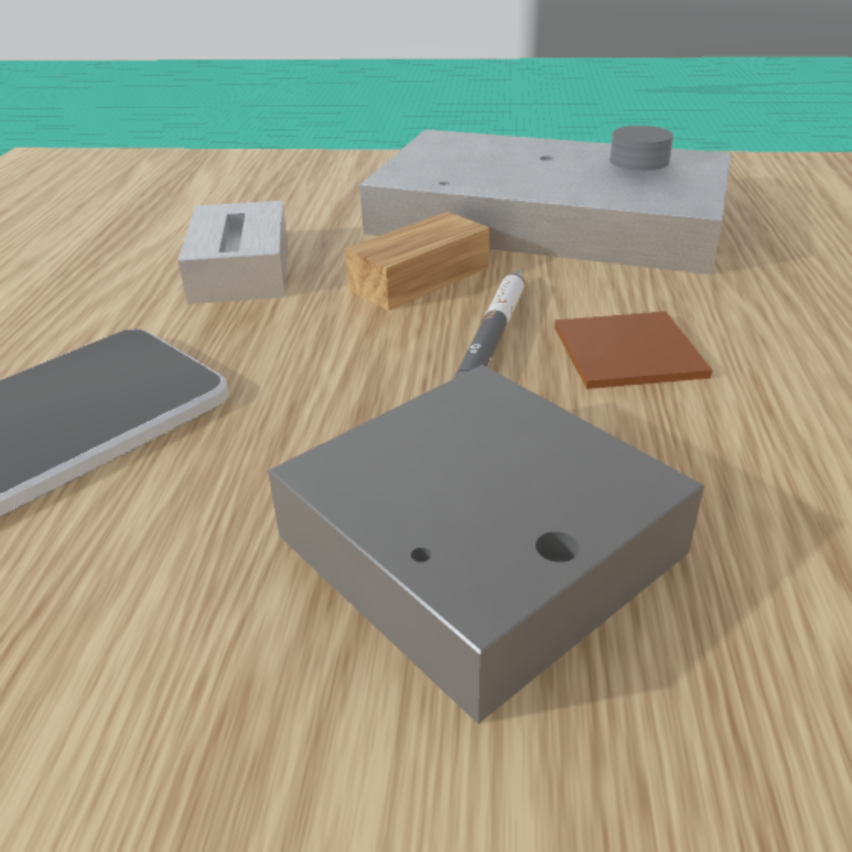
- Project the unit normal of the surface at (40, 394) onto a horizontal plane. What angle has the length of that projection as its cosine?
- About 90°.
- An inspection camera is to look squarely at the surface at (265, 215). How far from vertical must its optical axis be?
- About 0°.
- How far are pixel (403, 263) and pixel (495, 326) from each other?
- About 5.9 cm.
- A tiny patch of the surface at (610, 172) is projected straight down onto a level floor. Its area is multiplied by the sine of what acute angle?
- About 88°.
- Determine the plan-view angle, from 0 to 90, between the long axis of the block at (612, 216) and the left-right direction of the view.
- About 19°.
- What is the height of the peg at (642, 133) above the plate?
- About 1.5 cm.
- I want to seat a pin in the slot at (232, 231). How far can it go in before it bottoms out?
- About 0.8 cm.
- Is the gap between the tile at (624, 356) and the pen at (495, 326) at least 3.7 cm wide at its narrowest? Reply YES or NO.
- NO.
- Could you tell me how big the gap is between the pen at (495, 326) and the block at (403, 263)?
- About 2.1 cm.
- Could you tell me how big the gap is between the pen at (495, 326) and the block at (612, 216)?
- About 3.4 cm.
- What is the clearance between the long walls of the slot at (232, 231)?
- About 1.0 cm.
